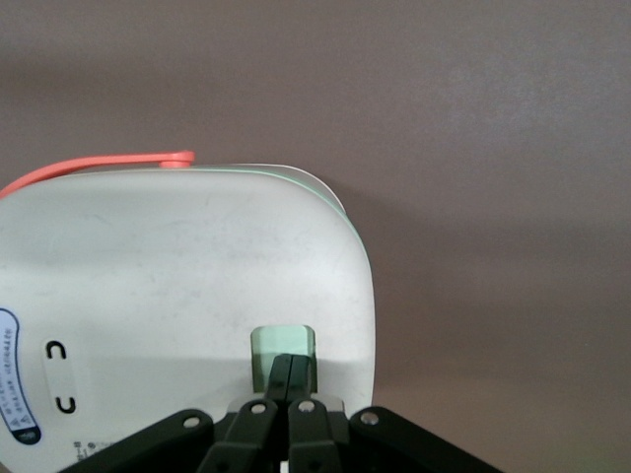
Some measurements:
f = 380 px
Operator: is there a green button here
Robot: yes
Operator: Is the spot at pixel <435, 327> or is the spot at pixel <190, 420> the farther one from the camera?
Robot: spot at pixel <435, 327>
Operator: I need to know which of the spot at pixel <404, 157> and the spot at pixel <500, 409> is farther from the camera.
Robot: spot at pixel <500, 409>
